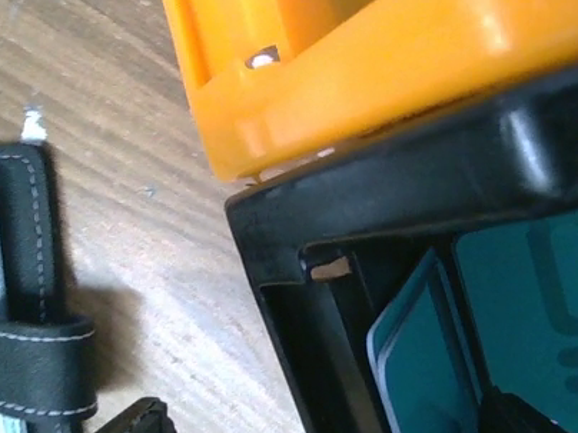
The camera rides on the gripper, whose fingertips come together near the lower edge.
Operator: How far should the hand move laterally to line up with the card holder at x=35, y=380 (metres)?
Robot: 0.063 metres left.
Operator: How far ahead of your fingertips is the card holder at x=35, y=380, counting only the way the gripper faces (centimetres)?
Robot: 2.2 centimetres.
